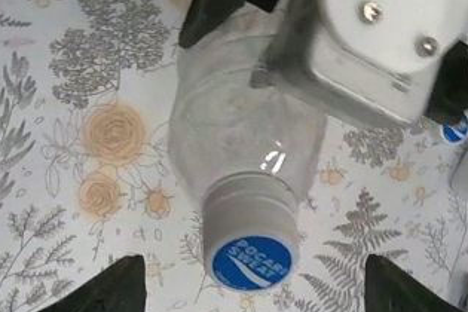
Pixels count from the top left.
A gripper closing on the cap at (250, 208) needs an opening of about 3cm.
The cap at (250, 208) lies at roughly 17cm from the camera.
